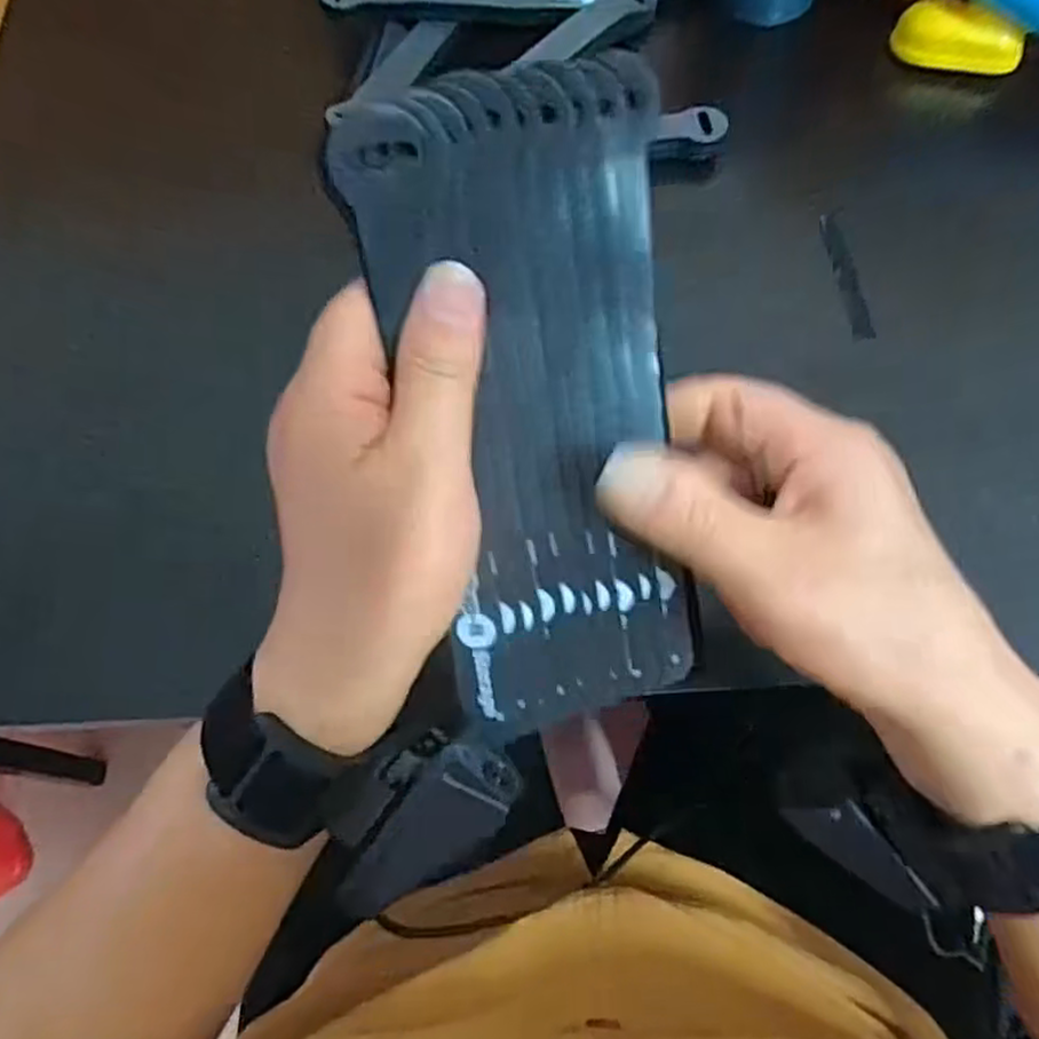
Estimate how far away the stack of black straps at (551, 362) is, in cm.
25.0
